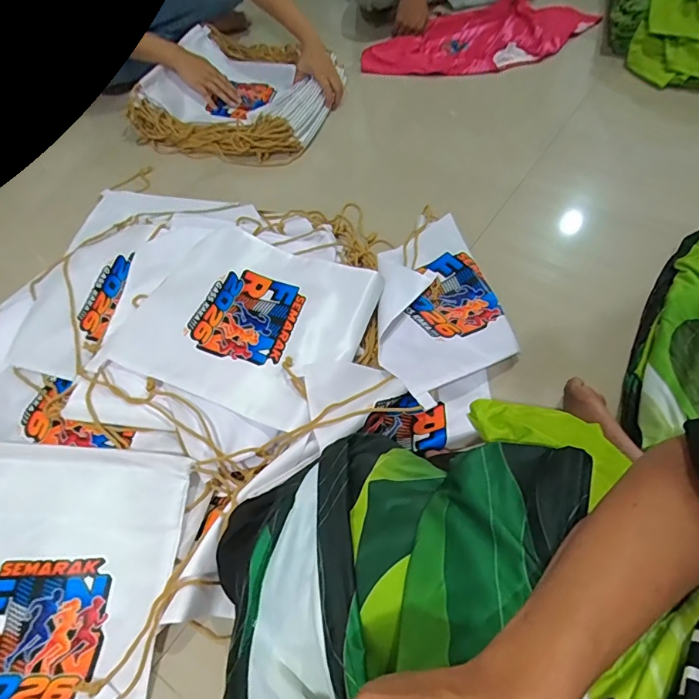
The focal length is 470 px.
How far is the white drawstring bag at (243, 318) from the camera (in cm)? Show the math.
Endpoints: (161, 283), (352, 359)
True size ~ 33.1 cm
Size in the image = sqrt((352 - 161)**2 + (359 - 283)**2) = 206 px
Depth = focal length * true size / size in the image = 470 * 33.1 / 206 = 75.5 cm
